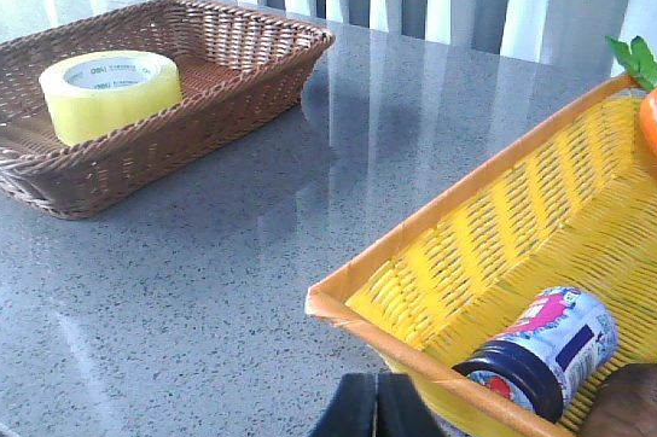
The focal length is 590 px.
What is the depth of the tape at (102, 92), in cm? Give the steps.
Real size ≈ 11.1 cm
Edge pixels: (48, 108), (176, 66)
Apparent size = √((176 - 48)² + (108 - 66)²) = 135 px
Distance from the camera = focal length × real size / apparent size = 590 × 11.1 / 135 = 48.5 cm
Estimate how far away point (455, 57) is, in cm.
74.0
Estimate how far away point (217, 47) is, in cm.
68.8
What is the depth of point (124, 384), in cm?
33.2
